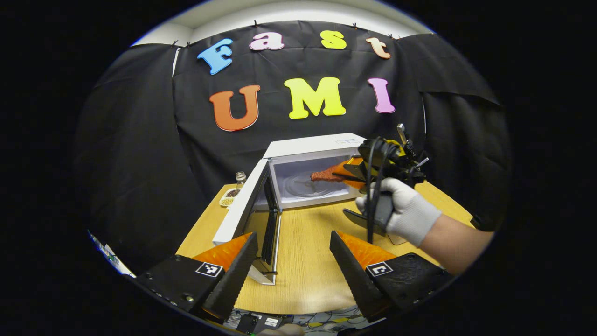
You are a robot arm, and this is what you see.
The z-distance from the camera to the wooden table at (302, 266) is 31cm.
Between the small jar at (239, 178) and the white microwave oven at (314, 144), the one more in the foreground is the small jar.
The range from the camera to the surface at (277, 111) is 78cm.
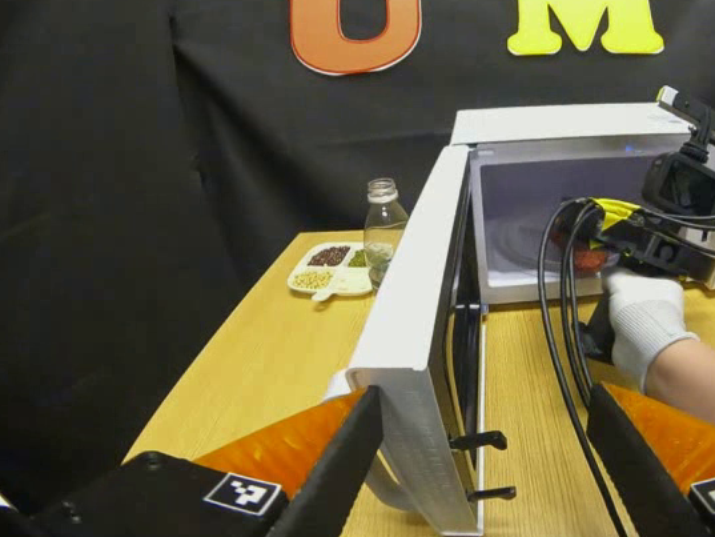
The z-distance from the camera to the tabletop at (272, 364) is 51cm.
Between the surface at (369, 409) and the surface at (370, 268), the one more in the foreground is the surface at (369, 409).
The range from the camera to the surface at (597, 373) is 38cm.
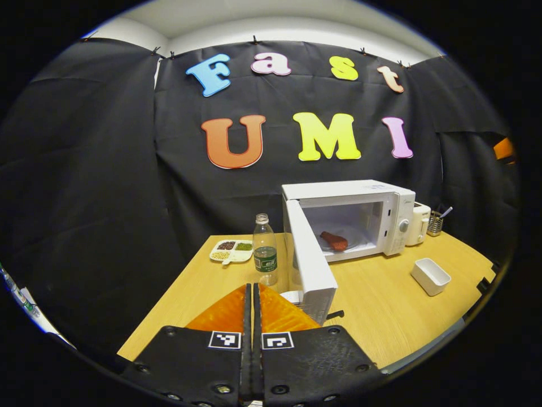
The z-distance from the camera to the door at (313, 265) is 15cm.
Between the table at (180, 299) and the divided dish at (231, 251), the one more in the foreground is the table.
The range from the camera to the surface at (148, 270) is 64cm.
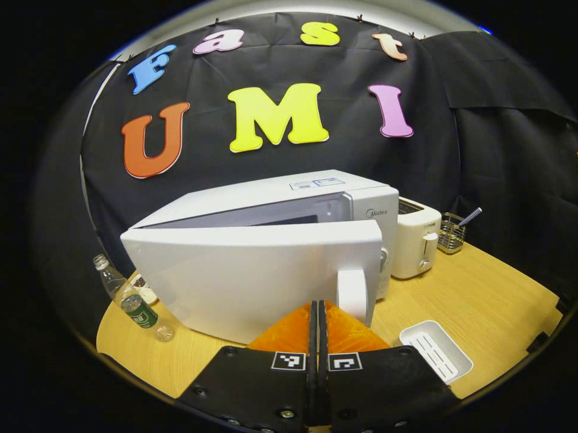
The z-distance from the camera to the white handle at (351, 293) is 12cm.
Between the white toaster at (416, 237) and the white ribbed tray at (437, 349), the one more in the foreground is the white ribbed tray.
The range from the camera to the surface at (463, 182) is 64cm.
